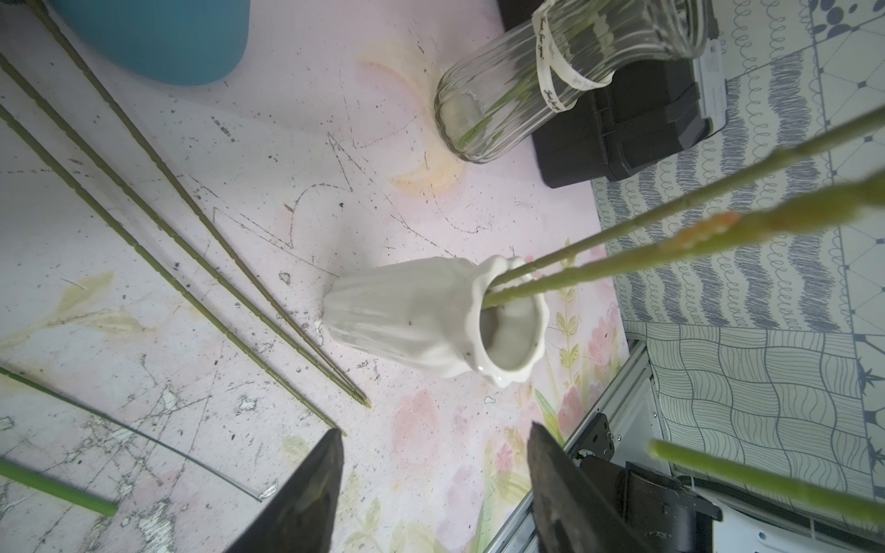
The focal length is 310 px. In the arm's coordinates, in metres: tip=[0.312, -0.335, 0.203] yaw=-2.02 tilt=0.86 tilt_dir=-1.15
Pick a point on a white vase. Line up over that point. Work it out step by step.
White vase: pixel (407, 321)
Going straight down, the gripper lands at: (293, 368)
Offset right in the image ≈ 0.017 m
Offset up in the image ≈ 0.034 m
Image right, in the arm's axes = (cos(yaw), sin(yaw)) = (cos(-2.02), sin(-2.02)) = (-0.434, -0.901)
Image up, in the arm's axes = (-sin(yaw), cos(yaw)) = (0.901, -0.434)
Move = offset right × image right + offset up × image up = 0.017 × (-0.434, -0.901) + 0.034 × (0.901, -0.434) = (0.023, -0.030) m
New position = tip + move = (0.312, -0.335) + (0.023, -0.030) = (0.335, -0.365) m
Length of the move = √(0.023² + (-0.030)²) = 0.038 m
Lined up before moving (within 0.02 m)? 0.038 ≥ 0.02, so no
